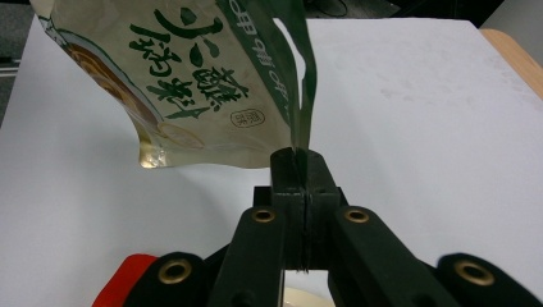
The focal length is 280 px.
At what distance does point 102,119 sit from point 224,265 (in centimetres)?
20.4

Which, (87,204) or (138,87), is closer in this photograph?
(138,87)

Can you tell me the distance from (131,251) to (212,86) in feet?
0.364

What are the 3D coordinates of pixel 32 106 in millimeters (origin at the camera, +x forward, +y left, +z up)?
(211, 182, 35)

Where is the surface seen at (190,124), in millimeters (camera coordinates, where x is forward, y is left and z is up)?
(159, 46, 16)

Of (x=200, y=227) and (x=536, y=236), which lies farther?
(x=536, y=236)

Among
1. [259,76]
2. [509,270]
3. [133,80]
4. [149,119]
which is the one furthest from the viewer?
[509,270]

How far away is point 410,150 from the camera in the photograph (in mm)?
237

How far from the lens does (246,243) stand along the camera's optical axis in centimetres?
6.2

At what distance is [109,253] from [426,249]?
0.206m

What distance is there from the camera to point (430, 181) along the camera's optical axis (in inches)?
8.80

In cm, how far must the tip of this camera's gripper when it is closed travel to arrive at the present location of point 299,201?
3.0

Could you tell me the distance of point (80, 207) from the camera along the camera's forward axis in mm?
176

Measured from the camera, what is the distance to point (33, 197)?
0.574ft

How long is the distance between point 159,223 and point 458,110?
286 mm

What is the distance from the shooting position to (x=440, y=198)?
8.49 inches

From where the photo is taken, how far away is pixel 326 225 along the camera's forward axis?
0.268 feet

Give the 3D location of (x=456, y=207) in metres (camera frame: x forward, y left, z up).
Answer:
(0.213, -0.143, -0.042)

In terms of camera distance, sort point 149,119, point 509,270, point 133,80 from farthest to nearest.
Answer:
point 509,270 > point 149,119 > point 133,80

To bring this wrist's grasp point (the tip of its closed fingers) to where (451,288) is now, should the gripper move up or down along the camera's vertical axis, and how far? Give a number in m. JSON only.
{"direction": "down", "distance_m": 0.020}

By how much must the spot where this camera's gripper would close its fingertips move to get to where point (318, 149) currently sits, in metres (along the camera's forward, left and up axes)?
(0.113, -0.029, 0.010)

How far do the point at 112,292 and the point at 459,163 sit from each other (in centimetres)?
26.9

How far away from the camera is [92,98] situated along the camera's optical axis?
222 millimetres

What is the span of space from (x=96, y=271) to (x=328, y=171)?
0.148 m

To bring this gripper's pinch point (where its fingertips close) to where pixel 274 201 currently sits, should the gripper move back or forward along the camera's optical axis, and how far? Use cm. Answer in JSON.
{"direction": "back", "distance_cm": 2.9}

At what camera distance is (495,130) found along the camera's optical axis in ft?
0.870

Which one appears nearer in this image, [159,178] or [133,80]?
[133,80]
